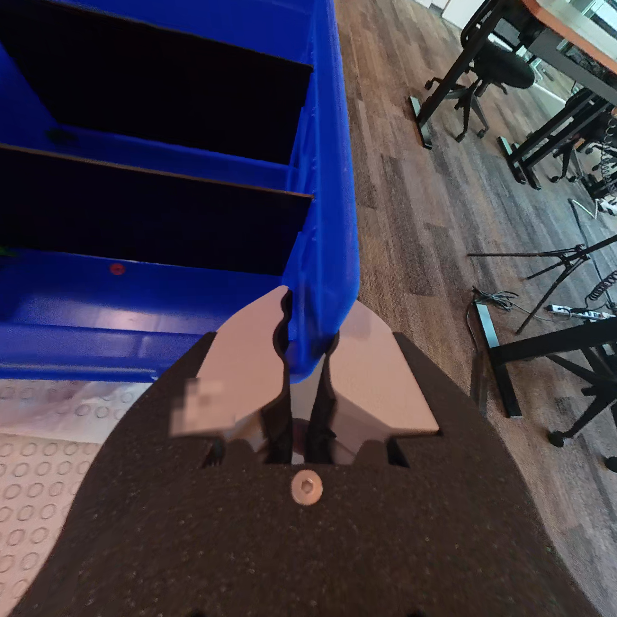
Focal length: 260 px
The range from the camera to the blue plastic bin at pixel x=334, y=167 is 0.1 metres.
Comparing how far pixel x=580, y=172 and pixel x=456, y=9 are from the camera, the farther is pixel x=456, y=9.
Looking through the camera, pixel x=432, y=25 is about 3.1 metres away.
The distance from the camera to pixel x=519, y=164 exceeds that to pixel x=449, y=352 by 1.1 metres.
In this image, the depth of pixel x=601, y=165 is roughly 2.7 metres.
Taking depth into account, the blue plastic bin at pixel x=334, y=167 and pixel x=432, y=25 are 4.7 metres apart.
